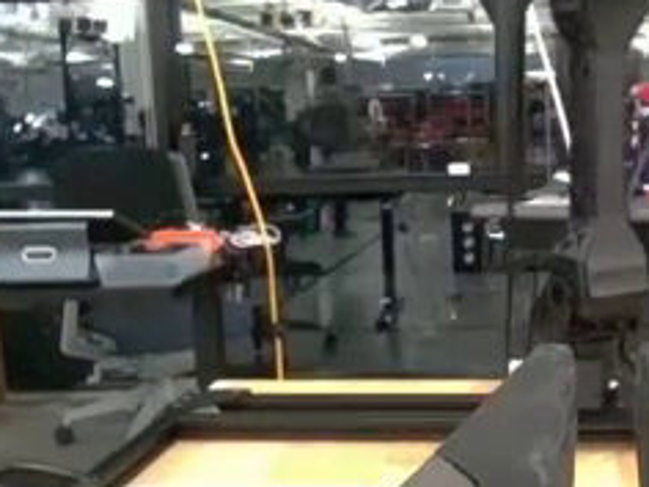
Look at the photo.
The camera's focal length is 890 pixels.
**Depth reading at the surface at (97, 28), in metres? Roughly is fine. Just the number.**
3.7

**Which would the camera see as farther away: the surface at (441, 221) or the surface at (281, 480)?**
surface at (441, 221)

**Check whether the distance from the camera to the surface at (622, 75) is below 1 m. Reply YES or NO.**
YES

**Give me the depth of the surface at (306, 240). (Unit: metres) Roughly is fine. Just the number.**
3.7

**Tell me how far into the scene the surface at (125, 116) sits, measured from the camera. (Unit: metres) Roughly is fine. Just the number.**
3.7

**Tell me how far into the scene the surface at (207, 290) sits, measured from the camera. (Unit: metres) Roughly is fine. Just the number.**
2.2

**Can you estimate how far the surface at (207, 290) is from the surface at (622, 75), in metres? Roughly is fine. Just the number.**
1.6

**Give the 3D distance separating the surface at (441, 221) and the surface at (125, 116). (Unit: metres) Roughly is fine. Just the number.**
1.3

